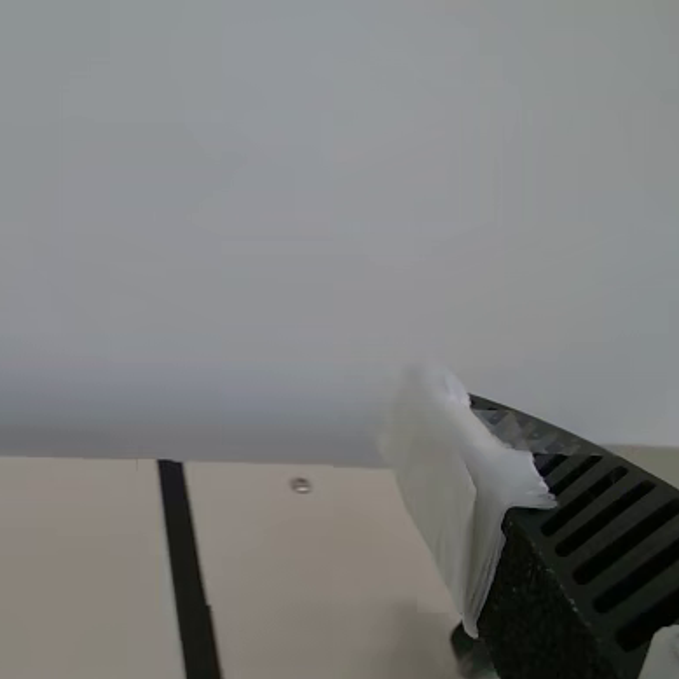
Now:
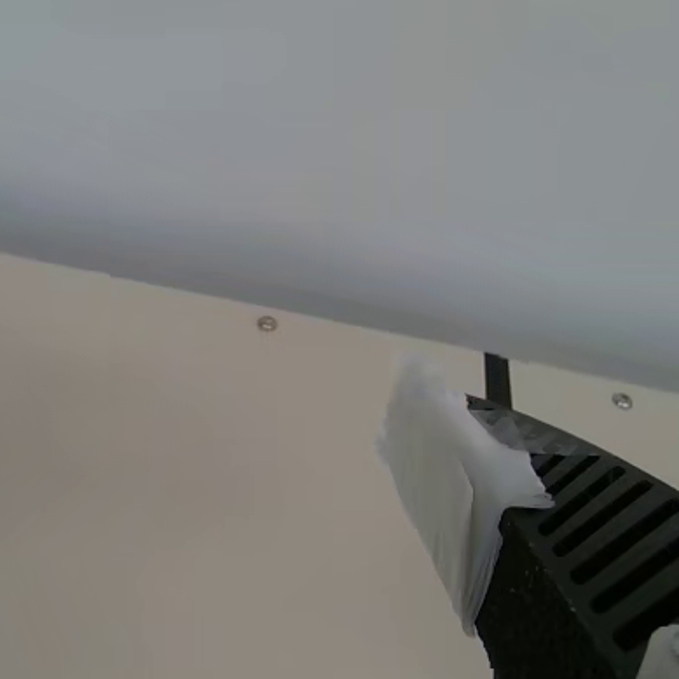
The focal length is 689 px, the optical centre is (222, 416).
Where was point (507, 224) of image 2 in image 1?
[150, 318]
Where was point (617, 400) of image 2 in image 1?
[298, 481]
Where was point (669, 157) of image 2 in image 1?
[284, 237]
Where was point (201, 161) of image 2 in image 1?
out of view
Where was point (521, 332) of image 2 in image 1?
[197, 427]
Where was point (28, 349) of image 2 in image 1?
out of view
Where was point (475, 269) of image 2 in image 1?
[132, 369]
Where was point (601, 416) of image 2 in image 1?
[285, 501]
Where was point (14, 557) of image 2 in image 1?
out of view
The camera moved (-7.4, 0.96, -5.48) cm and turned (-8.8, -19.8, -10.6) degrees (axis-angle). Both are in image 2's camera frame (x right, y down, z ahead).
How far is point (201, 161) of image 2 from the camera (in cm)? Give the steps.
In image 1: out of view, so can't triangulate
Estimated depth: about 48.2 cm
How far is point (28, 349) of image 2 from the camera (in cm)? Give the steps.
In image 1: out of view, so can't triangulate
Estimated depth: about 46.8 cm
